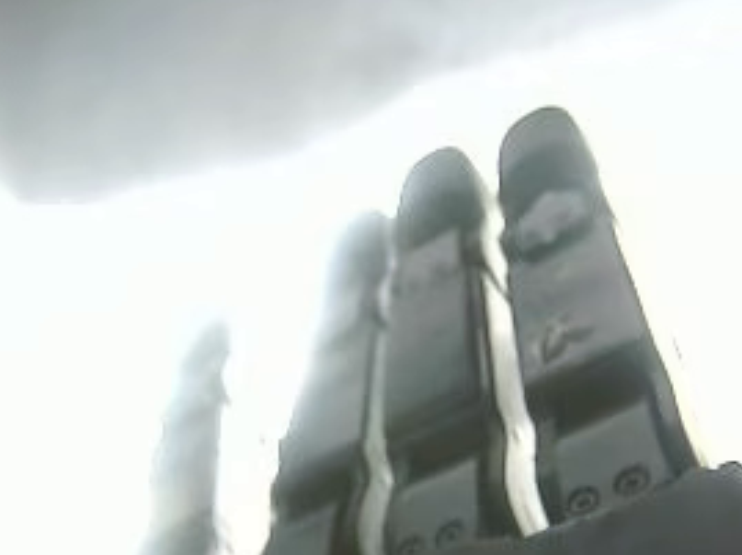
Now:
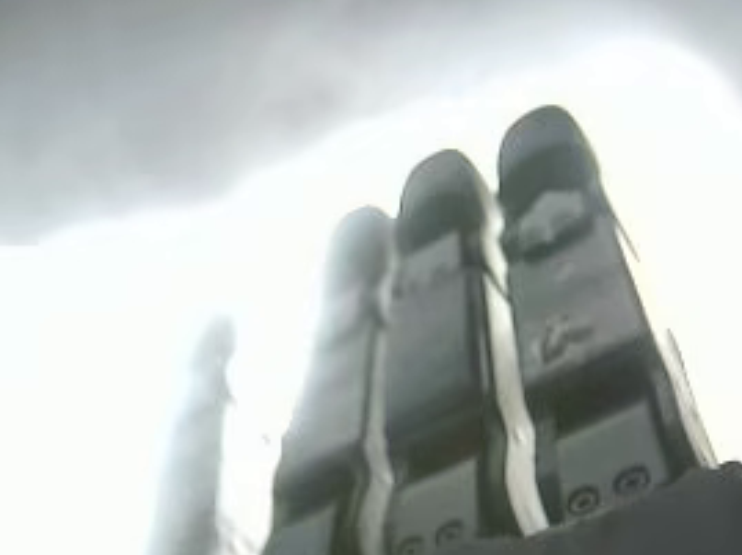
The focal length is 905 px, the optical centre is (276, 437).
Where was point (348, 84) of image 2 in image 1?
[431, 36]
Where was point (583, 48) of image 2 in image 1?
out of view
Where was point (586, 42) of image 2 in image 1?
out of view
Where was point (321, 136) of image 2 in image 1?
[400, 91]
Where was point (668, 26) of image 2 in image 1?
out of view
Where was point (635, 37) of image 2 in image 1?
out of view
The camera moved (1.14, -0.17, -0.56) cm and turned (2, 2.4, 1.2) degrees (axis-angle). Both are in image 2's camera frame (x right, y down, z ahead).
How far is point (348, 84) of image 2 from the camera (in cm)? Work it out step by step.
Match in image 1: (431, 36)
Lens distortion: small
With the camera's turn undone = (431, 36) rotated by (-2, -2.4, -1.2) degrees = (382, 73)
Disparity in x = 382 - 348 = 34 px
Pixels from centre = 382 - 276 = 106 px
Depth = (focal length * move right - pixels from centre * move ahead) / disparity = (905 * 1.14 - 106 * (-0.56)) / 34 = (1031.7 - (-59.36)) / 34 = 1091.06 / 34 = 32.1 cm
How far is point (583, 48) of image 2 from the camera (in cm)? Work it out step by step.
Match in image 1: out of view, so can't triangulate
Estimated depth: about 26.9 cm
